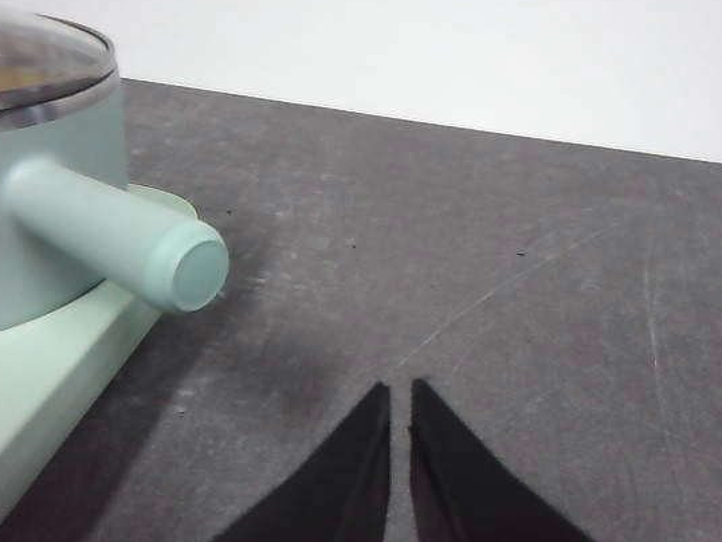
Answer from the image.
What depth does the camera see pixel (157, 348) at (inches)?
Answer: 13.1 inches
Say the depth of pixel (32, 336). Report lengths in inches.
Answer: 9.7 inches
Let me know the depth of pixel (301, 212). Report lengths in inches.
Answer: 19.0 inches
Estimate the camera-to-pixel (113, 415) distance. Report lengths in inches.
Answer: 11.4 inches
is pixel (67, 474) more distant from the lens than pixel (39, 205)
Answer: yes
